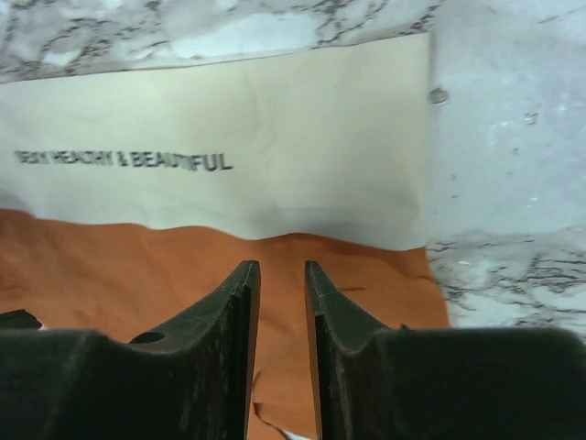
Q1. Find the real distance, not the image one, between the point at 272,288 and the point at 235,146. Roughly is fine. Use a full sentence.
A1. The point at 235,146 lies at a distance from the point at 272,288 of about 8 cm.

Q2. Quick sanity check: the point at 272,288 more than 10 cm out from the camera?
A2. Yes.

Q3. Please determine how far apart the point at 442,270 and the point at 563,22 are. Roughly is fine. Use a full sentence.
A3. The direct distance between the point at 442,270 and the point at 563,22 works out to 9 cm.

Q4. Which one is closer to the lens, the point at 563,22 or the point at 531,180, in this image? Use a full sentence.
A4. Depth-wise, of the point at 563,22 and the point at 531,180, the nearer is the point at 563,22.

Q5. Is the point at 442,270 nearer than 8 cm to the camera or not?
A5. No.

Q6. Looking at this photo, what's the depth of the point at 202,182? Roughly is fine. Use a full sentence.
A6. The depth at the point at 202,182 is 16 cm.

